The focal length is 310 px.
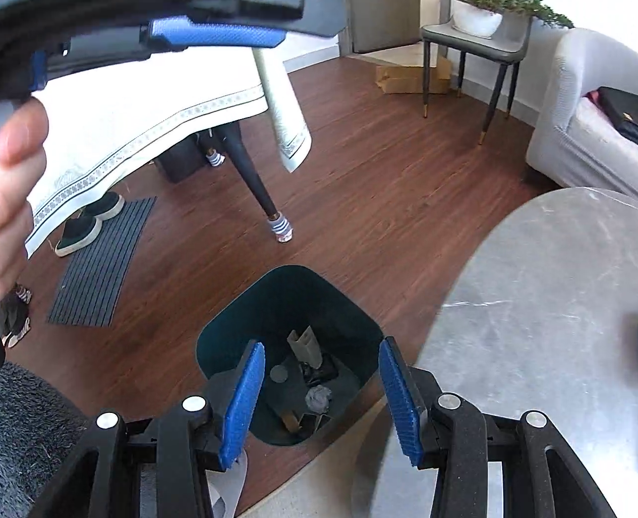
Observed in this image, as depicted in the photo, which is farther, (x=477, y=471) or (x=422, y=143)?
(x=422, y=143)

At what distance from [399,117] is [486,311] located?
1.330 metres

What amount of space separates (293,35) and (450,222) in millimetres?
1660

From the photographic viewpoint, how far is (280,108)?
49.2 centimetres

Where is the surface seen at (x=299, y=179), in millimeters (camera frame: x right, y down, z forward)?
(-68, -279, 1039)

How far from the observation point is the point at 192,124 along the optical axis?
44.5 cm

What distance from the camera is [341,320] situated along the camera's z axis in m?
0.506

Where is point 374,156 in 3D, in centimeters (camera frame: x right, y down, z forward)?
(20.4, -38.3, 107.9)

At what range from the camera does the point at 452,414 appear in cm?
6.7

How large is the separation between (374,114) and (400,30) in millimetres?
1468

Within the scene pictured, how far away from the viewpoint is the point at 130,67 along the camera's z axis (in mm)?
311

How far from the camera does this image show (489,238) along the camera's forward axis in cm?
17.2

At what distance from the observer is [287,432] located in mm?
523

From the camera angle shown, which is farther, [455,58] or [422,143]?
[455,58]

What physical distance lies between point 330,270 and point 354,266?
2.54 inches

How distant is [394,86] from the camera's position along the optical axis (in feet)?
4.589

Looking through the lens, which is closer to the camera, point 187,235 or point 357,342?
point 357,342

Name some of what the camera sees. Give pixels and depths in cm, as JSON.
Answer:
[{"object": "bin", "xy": [289, 307], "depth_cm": 55.2}]
